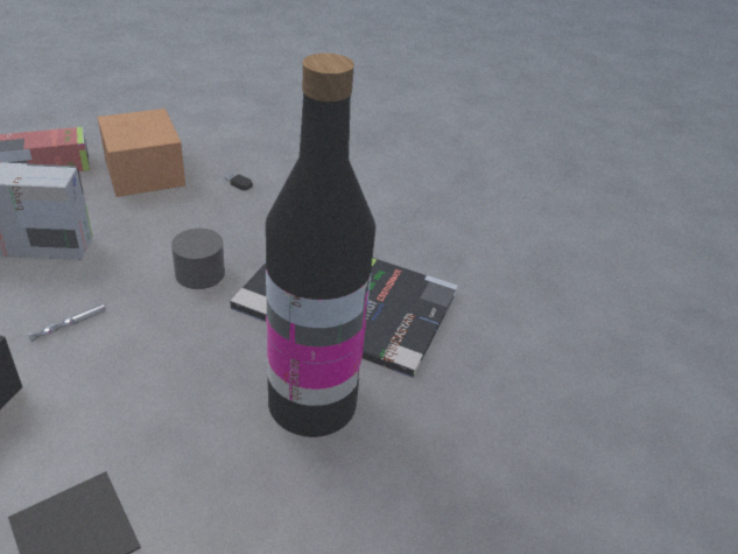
between the box at x=141, y=152 and the tile at x=72, y=535 which is further from camera
Answer: The box
Next, the distance between the point at x=429, y=14 and the tile at x=72, y=535. In m, please.
Answer: 1.202m
Kindly provide the distance between the box at x=141, y=152 and the point at x=15, y=257. In m, please.
Answer: 0.179m
